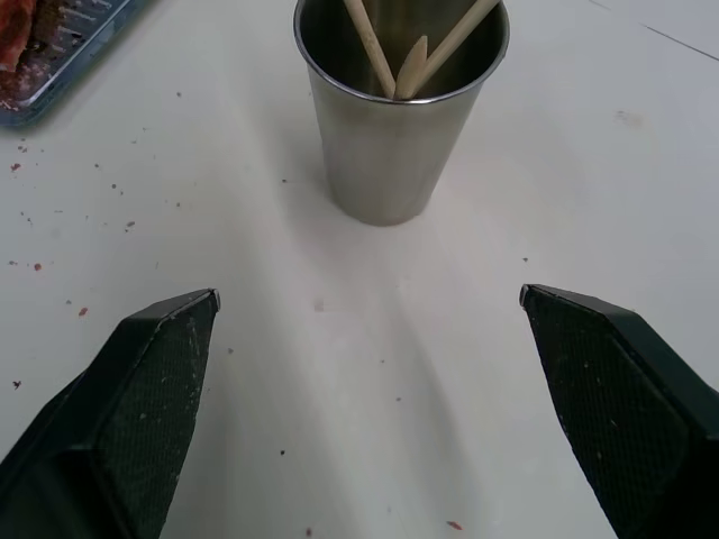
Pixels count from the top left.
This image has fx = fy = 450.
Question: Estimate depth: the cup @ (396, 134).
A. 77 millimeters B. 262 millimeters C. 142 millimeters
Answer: C.

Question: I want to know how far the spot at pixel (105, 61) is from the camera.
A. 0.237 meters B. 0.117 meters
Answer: A.

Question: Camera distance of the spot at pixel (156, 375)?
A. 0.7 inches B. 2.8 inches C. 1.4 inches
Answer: B.

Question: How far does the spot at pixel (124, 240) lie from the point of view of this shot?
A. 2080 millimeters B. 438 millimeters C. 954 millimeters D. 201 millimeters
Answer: D.

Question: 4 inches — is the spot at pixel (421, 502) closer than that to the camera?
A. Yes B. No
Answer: B.

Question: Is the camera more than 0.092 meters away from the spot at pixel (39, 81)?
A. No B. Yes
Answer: B.

